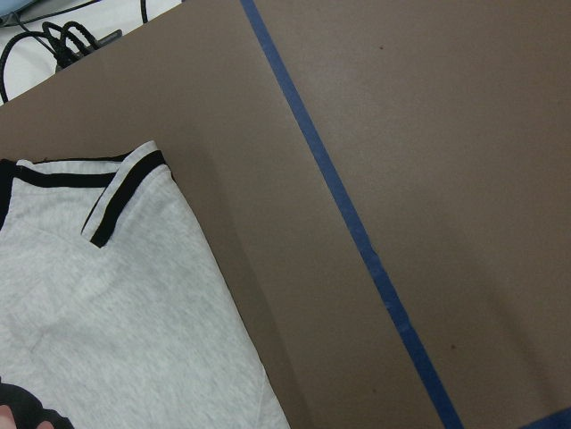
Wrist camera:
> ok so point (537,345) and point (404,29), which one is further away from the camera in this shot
Point (404,29).
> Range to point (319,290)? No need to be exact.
Around 0.28 meters.
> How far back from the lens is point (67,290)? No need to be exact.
The camera is 0.31 meters from point (67,290).
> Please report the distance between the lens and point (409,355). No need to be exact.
0.25 meters.
